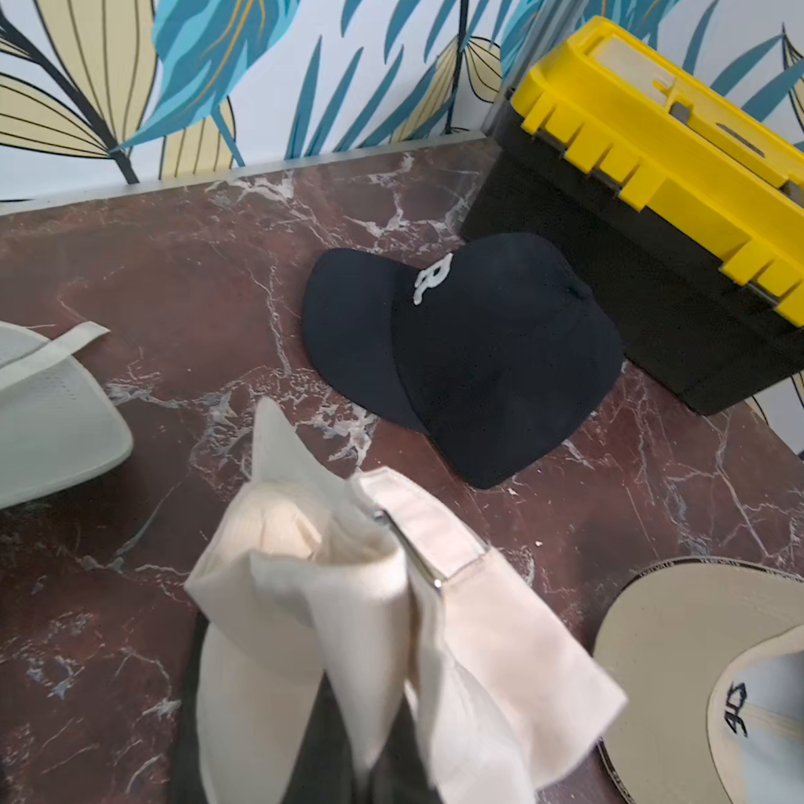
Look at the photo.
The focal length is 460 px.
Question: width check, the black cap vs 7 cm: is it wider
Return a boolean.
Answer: true

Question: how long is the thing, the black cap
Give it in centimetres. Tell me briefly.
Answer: 23.7 cm end to end.

